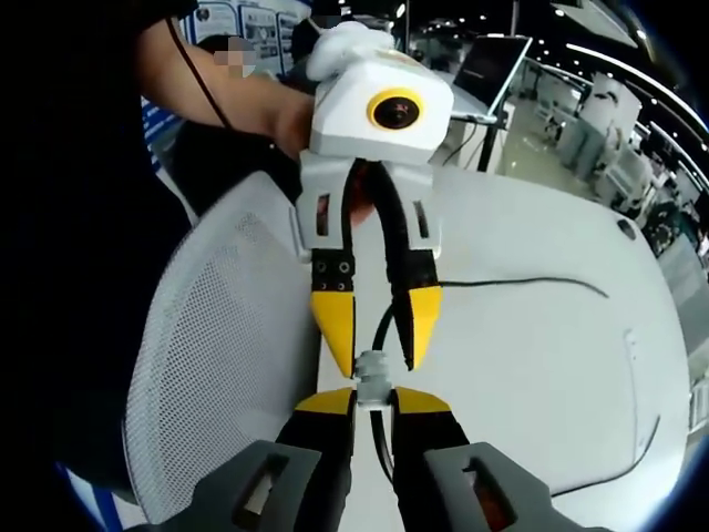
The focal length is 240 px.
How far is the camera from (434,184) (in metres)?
0.450

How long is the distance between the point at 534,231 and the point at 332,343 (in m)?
0.461

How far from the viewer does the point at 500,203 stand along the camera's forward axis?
16.60 inches

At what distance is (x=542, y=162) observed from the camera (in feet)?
6.700

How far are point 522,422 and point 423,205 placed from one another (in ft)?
0.919

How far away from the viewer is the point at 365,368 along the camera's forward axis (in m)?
0.113

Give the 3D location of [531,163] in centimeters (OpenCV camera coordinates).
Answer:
(194.4, -131.0, 199.5)

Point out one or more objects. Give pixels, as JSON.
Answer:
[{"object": "small white cable gland", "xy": [374, 372]}]

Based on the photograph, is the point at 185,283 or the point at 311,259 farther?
the point at 185,283

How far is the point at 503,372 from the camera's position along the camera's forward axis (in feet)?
0.778

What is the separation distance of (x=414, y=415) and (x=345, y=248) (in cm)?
8.6

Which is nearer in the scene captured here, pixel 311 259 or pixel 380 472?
pixel 311 259

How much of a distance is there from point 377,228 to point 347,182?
0.812 feet

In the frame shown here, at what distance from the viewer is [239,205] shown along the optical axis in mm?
219

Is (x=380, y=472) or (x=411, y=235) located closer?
(x=411, y=235)

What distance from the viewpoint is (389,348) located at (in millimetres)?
266

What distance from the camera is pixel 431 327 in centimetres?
12.4

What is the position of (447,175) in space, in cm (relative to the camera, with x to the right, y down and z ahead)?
(18.6, -22.6, 47.4)
